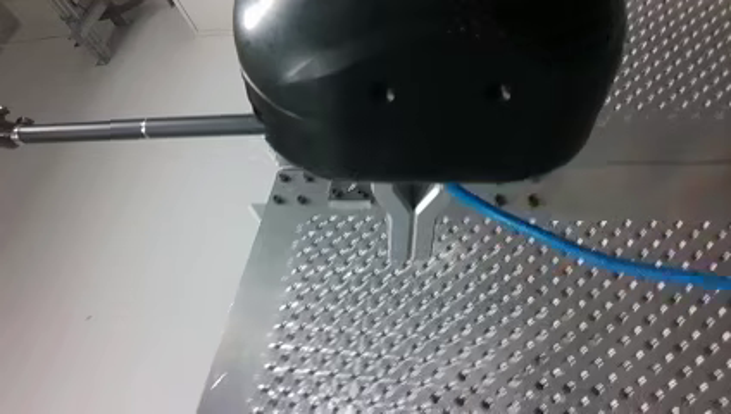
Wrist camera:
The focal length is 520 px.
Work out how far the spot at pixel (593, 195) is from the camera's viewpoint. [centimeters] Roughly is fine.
48 centimeters.
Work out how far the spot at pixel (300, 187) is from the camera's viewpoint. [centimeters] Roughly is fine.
58 centimeters.
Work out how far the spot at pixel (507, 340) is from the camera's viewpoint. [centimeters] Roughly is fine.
43 centimeters.
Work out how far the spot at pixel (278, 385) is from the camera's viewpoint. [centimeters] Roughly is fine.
46 centimeters.
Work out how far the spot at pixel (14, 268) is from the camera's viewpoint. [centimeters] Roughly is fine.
159 centimeters.
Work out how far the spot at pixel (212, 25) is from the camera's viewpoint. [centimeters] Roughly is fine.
201 centimeters.
